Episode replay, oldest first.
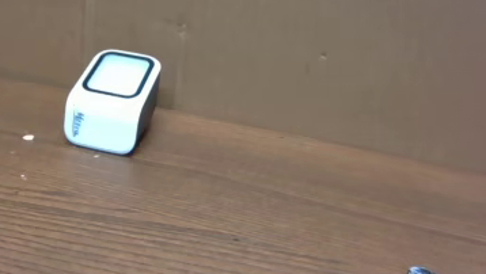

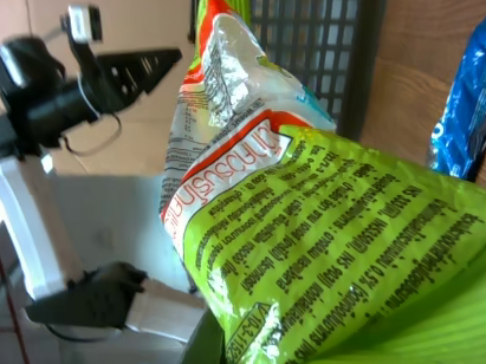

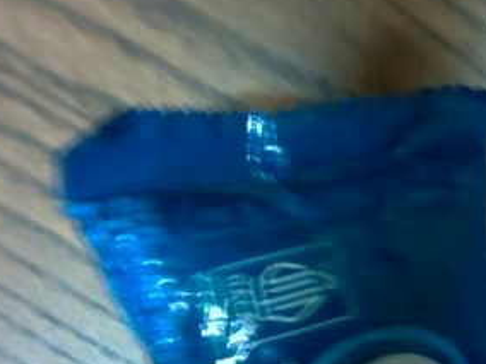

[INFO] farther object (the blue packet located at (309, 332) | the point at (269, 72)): point at (269, 72)
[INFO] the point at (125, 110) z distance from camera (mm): 108
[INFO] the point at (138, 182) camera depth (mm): 74
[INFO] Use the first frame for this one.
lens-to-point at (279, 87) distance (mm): 628
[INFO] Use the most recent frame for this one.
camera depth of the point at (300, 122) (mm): 73
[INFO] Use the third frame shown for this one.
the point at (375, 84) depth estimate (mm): 95
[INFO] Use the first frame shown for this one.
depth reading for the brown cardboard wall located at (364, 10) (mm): 578
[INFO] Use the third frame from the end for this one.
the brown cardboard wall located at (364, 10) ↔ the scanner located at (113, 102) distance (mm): 335
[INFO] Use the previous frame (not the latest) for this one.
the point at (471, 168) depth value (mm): 349
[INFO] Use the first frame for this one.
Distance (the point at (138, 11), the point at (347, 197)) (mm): 372
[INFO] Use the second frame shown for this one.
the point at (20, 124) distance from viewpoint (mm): 486
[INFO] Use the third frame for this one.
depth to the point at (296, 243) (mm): 71
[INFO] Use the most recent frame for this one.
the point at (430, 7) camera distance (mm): 90
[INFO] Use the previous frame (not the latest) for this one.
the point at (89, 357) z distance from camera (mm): 3317
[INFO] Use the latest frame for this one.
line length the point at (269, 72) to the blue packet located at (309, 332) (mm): 48
